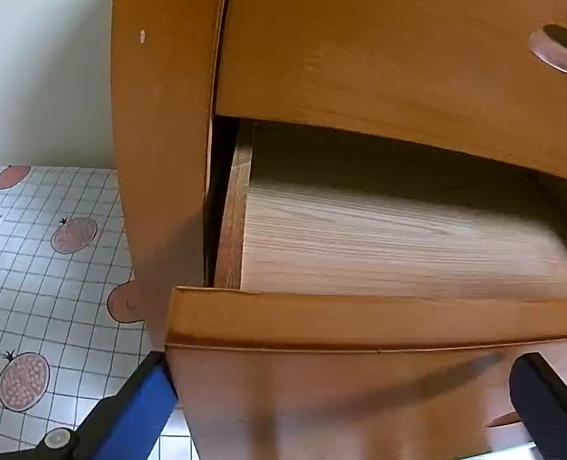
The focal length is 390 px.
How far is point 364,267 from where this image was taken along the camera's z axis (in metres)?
0.264

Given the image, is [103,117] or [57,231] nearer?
[57,231]

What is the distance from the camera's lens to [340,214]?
299 mm

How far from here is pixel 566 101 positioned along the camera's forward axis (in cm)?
16.7

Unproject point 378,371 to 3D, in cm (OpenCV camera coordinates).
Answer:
(2.9, 4.5, 11.4)

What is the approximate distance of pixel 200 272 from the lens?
0.235 meters

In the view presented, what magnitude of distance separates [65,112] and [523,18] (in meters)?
0.615

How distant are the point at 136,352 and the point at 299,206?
231mm

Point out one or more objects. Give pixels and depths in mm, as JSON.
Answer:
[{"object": "grid-patterned mat", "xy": [28, 252], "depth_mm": 441}]

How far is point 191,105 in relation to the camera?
0.169 metres

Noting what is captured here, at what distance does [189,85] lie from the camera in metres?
0.162

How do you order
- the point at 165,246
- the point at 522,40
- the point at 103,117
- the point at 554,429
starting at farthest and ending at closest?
the point at 103,117
the point at 165,246
the point at 522,40
the point at 554,429

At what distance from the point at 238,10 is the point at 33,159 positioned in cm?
60.6

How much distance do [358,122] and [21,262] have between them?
0.463m

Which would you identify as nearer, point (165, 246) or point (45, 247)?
point (165, 246)

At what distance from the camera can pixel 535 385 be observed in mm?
84

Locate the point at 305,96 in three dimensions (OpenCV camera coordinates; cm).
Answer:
(0.9, -6.2, 17.3)

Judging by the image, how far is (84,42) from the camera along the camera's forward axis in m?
0.470
